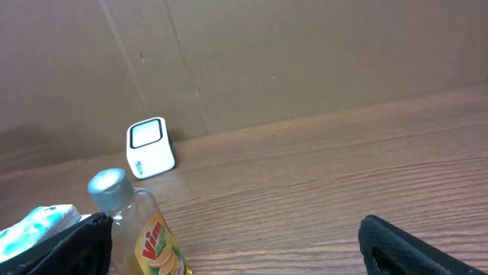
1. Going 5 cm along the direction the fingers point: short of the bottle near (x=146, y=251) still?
yes
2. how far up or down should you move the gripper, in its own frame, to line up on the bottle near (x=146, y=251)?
down by 11.5 cm
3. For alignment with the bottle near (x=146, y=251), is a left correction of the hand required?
yes
